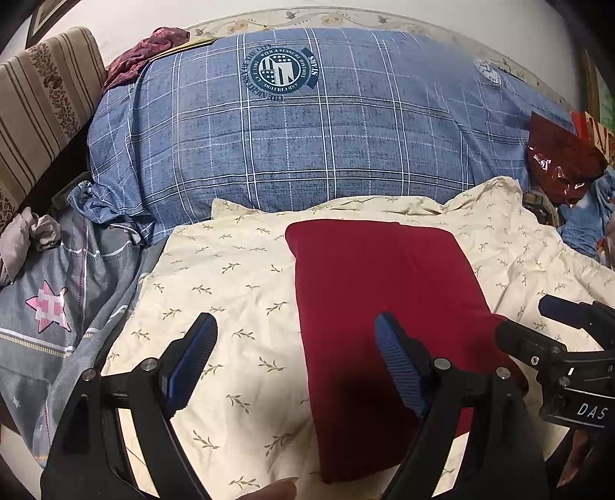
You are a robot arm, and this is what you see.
<question>What's the camera depth reading for point (458, 90), in cm?</question>
<answer>36.2</answer>
<question>i need the depth for point (105, 160)
(in cm)</question>
<answer>39.7</answer>
<question>Which is nearer in depth, point (207, 317) or point (403, 93)?</question>
<answer>point (207, 317)</answer>
<question>Give me the range from the camera to point (357, 239). (in cm)</question>
<answer>24.4</answer>
<question>Compared with point (484, 354), is point (278, 265) closer to the camera?</question>
<answer>no</answer>
<question>Calculate the distance from point (403, 93) to point (484, 354). (in cm)</question>
<answer>49.1</answer>
